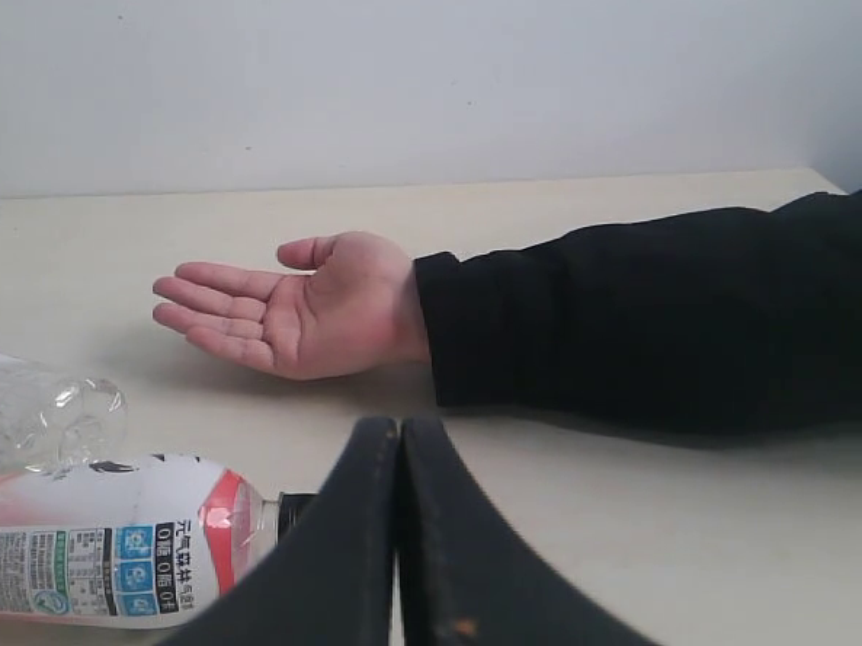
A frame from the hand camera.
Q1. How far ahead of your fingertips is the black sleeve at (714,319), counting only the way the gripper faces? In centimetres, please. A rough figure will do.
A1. Approx. 20 cm.

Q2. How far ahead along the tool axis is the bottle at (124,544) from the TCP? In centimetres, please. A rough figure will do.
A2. About 10 cm, forward only.

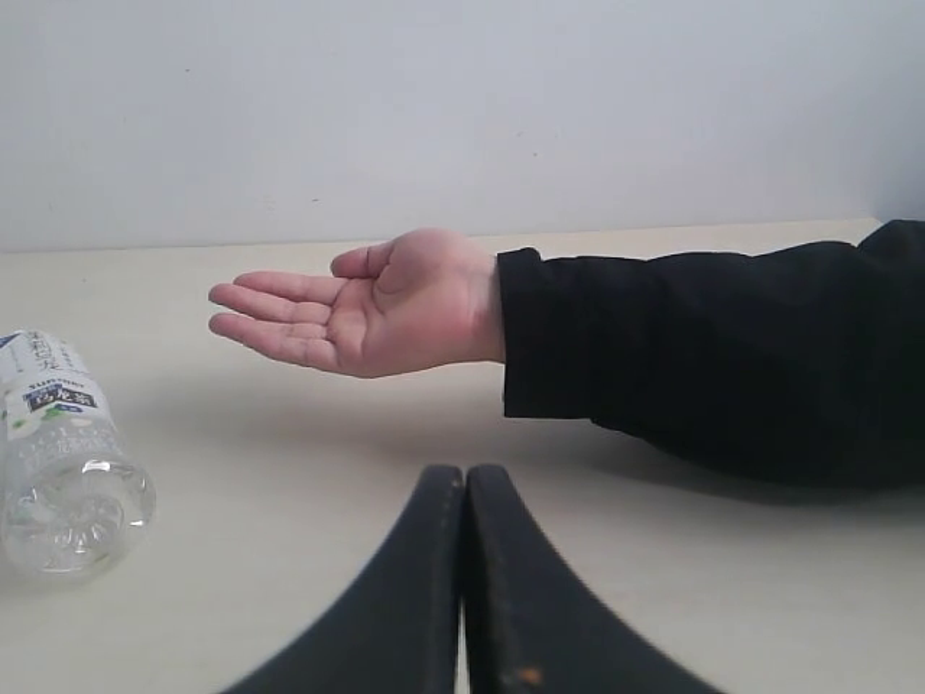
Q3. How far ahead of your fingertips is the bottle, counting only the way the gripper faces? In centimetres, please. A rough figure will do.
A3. Approx. 19 cm.

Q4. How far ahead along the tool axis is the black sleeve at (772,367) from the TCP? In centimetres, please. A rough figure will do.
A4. About 20 cm, forward only.

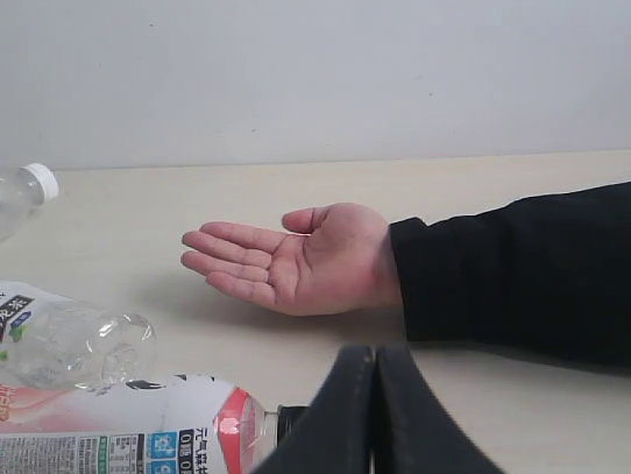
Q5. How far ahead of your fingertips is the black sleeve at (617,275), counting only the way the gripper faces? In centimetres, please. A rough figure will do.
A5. Approx. 21 cm.

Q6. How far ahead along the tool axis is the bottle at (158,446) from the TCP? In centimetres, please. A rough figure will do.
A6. About 10 cm, forward only.

